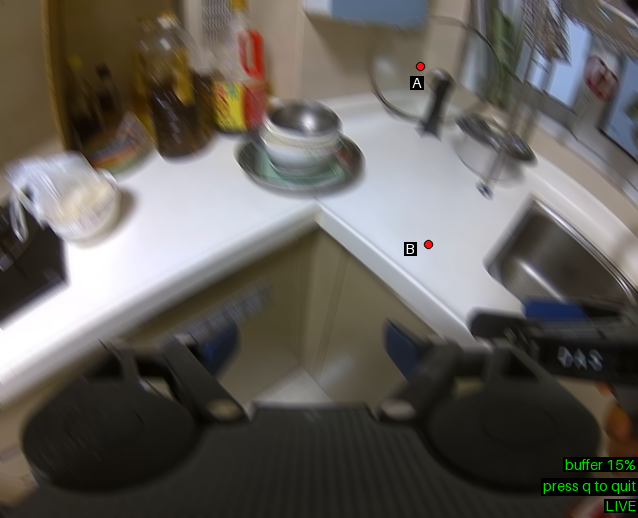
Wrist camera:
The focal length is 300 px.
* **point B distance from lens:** 0.40m
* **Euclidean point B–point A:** 0.64m
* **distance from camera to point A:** 0.71m
